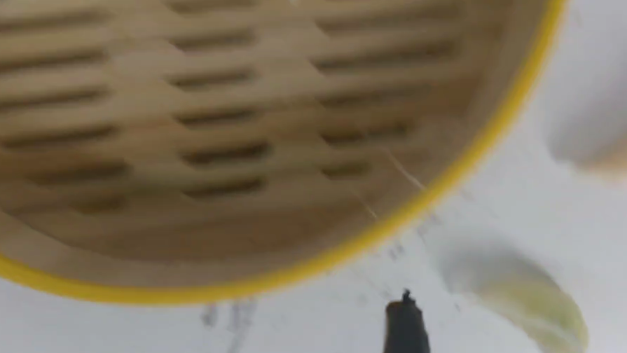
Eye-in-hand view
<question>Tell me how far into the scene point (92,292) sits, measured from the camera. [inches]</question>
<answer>Approximately 8.2 inches</answer>
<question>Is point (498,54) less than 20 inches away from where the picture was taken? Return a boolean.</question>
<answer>True</answer>
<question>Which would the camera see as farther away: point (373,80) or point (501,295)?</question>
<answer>Point (501,295)</answer>
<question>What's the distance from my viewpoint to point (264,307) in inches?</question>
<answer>Approximately 10.1 inches</answer>
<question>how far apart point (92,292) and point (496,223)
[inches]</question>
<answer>Approximately 6.2 inches</answer>
